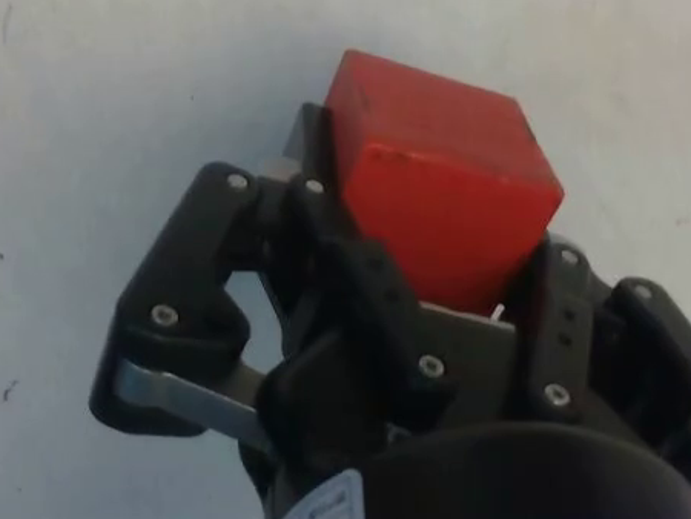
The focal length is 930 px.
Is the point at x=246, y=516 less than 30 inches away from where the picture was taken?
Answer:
yes
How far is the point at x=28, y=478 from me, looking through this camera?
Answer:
The camera's distance to the point at x=28, y=478 comes out to 17.5 inches.
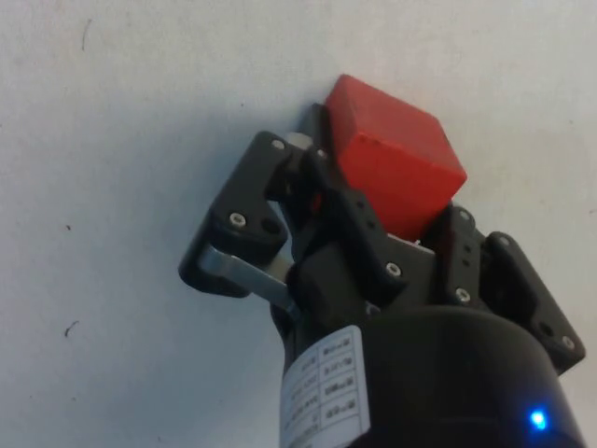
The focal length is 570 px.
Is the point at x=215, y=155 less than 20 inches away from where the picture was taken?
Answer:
yes
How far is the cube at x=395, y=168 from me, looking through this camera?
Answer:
The camera's distance to the cube at x=395, y=168 comes out to 8.0 inches.
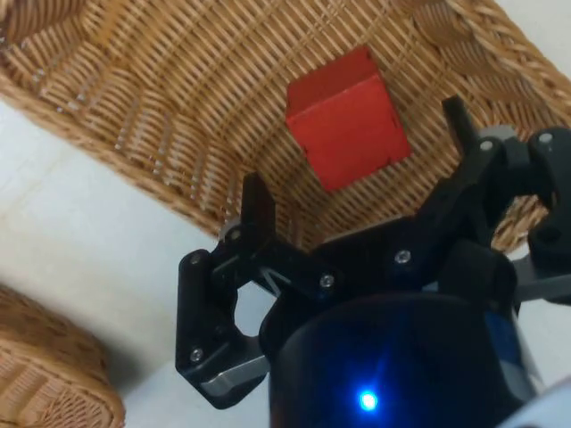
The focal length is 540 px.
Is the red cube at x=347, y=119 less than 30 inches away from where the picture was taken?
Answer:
yes
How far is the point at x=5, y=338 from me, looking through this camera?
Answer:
The camera's distance to the point at x=5, y=338 comes out to 15.1 inches.
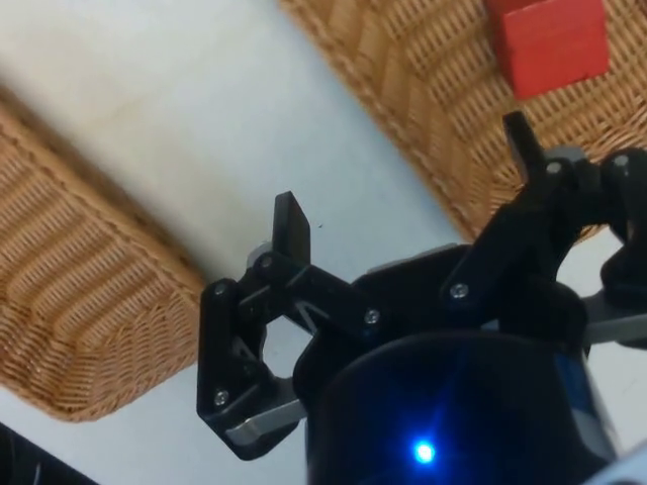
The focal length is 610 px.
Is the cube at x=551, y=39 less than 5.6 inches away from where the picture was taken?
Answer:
no
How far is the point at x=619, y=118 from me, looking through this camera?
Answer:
The camera's distance to the point at x=619, y=118 comes out to 15.5 inches.
